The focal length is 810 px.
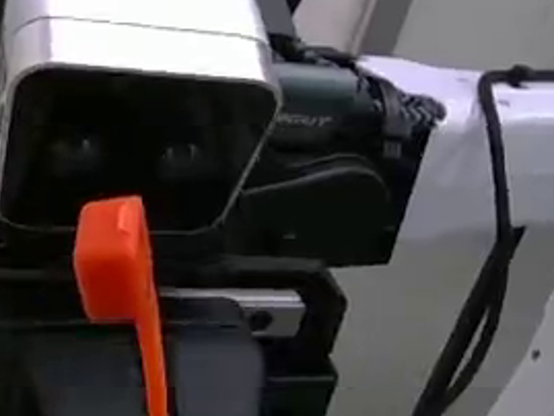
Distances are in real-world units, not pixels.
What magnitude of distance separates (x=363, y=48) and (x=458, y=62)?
118 millimetres

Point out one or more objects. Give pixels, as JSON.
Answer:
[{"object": "tie", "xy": [155, 377]}]

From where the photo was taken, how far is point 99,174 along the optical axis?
138 millimetres

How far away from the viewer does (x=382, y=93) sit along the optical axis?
27.0cm

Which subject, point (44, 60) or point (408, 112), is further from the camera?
point (408, 112)

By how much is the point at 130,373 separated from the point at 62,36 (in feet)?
0.21

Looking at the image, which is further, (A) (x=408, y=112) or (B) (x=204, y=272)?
(A) (x=408, y=112)

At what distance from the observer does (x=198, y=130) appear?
0.13 m

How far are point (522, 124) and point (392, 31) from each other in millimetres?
615

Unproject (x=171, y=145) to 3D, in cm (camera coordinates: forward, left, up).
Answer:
(13.4, 1.8, 1.1)

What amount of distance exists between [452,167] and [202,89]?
0.600ft

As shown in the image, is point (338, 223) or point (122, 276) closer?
point (122, 276)

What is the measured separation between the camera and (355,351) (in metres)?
0.96

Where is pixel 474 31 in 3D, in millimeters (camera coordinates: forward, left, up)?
(933, -217, 197)

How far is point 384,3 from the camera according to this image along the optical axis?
886 millimetres

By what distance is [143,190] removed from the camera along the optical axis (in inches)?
5.67

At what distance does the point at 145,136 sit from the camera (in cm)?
13.1

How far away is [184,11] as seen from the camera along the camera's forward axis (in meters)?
0.13
